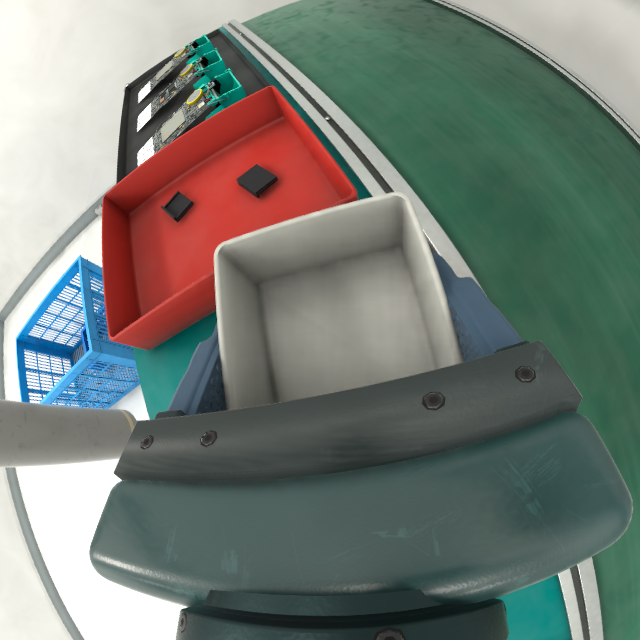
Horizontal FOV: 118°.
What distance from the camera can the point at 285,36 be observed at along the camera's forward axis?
342 millimetres

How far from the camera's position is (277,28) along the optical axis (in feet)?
1.181

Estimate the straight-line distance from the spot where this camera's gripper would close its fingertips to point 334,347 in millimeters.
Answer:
27

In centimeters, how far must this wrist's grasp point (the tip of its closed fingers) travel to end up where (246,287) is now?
4.5

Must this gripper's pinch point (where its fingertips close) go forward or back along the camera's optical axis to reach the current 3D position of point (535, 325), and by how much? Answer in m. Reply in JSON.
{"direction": "forward", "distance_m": 0.024}

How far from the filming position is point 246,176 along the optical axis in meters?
0.244

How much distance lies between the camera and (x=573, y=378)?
16.0 centimetres

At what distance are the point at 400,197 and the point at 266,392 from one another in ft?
0.362

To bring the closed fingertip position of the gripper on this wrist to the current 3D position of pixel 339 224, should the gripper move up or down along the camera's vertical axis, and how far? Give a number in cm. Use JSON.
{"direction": "up", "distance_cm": 3.1}

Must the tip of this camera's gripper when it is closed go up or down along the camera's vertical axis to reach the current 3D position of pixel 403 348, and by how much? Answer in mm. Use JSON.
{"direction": "down", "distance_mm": 26}

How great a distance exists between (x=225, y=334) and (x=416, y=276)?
90mm

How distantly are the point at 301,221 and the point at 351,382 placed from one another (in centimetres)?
8.0

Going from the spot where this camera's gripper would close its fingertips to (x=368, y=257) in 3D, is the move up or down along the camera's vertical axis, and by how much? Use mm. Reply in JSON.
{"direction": "up", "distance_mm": 22}

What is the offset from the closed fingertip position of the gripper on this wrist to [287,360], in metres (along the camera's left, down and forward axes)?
(0.023, 0.033, 0.010)

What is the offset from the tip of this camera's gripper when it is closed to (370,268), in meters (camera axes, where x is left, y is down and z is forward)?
(-0.021, -0.016, 0.012)

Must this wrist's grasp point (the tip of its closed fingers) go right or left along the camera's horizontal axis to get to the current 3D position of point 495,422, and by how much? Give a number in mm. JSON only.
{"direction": "right", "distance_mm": 26}

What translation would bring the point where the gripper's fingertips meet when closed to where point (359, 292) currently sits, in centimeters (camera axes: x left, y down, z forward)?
(-1.5, -0.3, 1.0)

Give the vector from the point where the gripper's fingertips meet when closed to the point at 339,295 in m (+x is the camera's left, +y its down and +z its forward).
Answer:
(-0.004, -0.001, 0.012)

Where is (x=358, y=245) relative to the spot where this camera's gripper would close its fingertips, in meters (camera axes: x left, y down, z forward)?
(-0.014, -0.026, 0.003)

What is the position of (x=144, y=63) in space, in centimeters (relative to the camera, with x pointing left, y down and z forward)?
(79.1, -115.6, 89.4)
